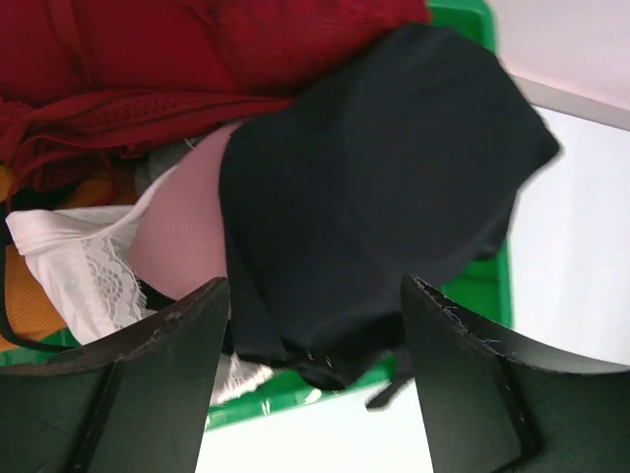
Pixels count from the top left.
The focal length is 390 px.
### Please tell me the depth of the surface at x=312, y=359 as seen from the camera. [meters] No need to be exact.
0.20 meters

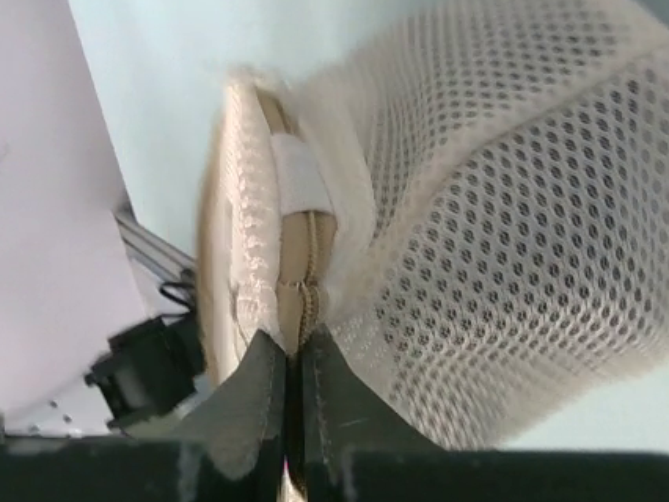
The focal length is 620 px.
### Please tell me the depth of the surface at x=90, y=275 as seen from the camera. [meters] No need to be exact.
0.83 meters

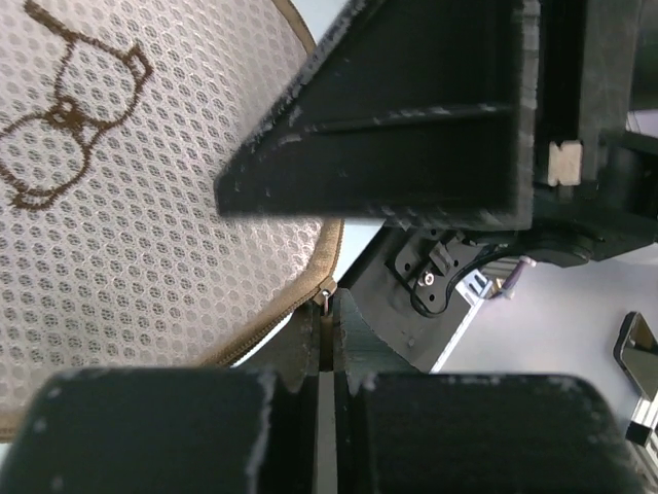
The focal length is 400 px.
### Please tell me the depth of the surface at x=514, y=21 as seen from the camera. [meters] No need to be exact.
0.08 meters

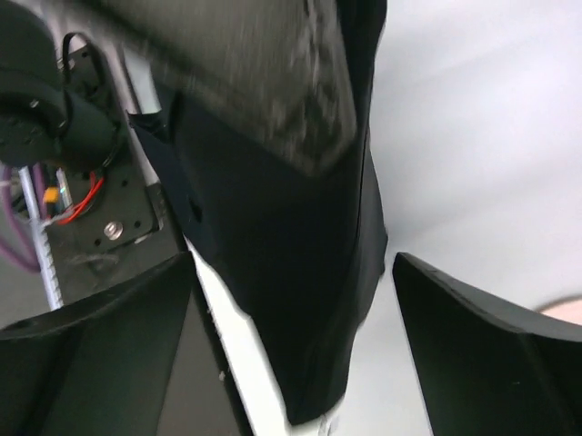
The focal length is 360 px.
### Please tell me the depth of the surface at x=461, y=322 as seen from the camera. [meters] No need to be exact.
0.09 meters

